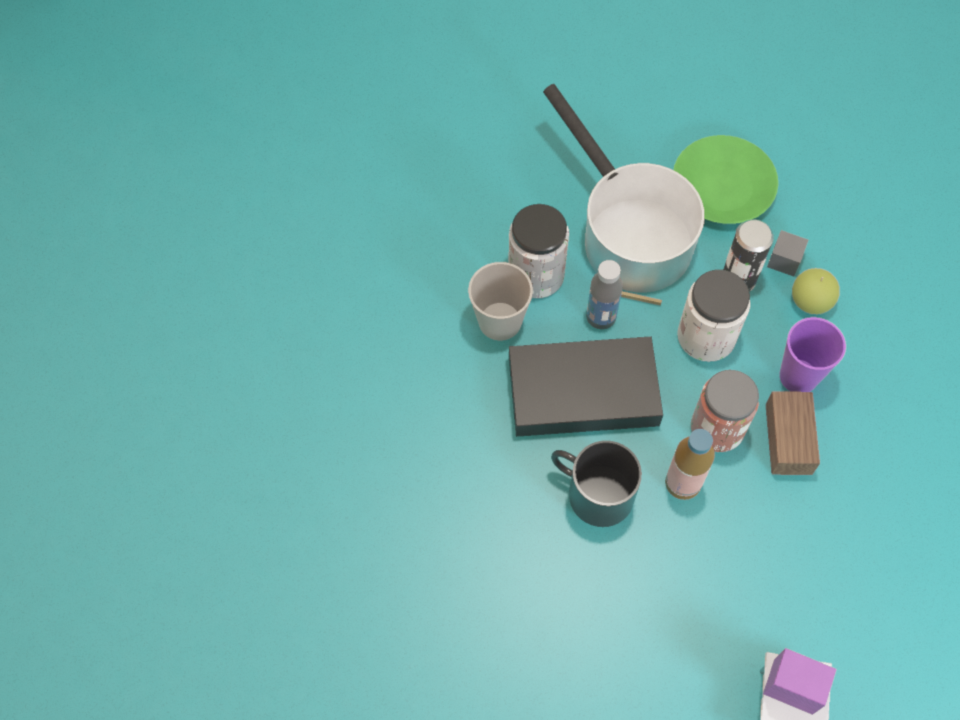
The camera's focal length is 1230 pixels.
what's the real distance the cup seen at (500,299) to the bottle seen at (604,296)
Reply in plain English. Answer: My estimate is 18 cm.
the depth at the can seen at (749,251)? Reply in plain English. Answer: Looks like 173 cm.
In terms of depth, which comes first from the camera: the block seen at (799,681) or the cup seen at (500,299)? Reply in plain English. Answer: The block is closer to the camera.
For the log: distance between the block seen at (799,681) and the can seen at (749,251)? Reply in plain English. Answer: Around 60 cm.
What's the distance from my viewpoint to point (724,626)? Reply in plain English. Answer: Point (724,626) sits about 164 cm away.
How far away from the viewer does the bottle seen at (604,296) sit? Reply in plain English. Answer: I'd estimate 174 cm.
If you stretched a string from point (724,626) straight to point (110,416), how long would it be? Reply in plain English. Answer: I'd say 91 cm.
